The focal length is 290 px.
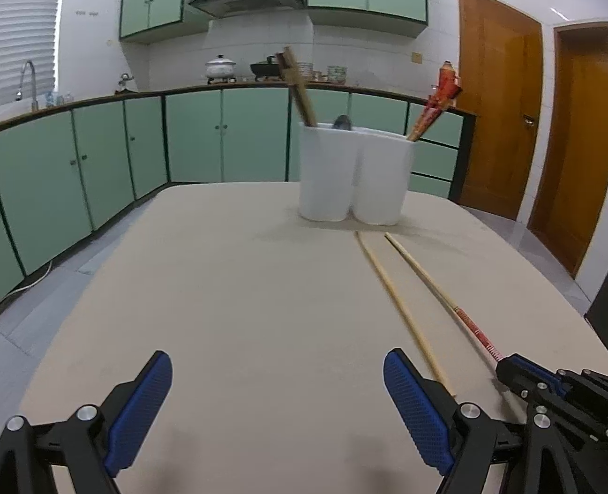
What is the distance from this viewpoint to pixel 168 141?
1.88 meters

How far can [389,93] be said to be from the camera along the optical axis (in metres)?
1.53

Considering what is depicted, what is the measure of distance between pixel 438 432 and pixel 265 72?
217.5 centimetres

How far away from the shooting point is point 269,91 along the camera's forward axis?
1.63 metres

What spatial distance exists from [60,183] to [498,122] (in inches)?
120.11

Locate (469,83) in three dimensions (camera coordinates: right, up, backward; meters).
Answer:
(1.376, 1.352, -1.779)

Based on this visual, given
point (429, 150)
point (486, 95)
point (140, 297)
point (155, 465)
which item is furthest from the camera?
point (486, 95)

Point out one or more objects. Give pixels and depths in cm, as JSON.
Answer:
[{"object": "red-handled chopstick", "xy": [442, 288], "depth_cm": 26.6}, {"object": "white utensil holder", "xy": [355, 174], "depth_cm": 35.3}]

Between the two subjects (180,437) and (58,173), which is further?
(58,173)

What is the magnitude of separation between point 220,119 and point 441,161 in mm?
1478

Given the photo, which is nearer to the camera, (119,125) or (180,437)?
(180,437)

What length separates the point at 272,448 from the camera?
0.12 m

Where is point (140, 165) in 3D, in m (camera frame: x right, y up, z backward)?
(-1.065, 0.570, -1.638)

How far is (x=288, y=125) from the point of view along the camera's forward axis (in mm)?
1729

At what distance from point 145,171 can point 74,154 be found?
2.209 feet

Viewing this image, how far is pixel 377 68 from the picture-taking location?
188.9cm

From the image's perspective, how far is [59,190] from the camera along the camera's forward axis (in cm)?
98.8

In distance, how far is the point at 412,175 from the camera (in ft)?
5.73
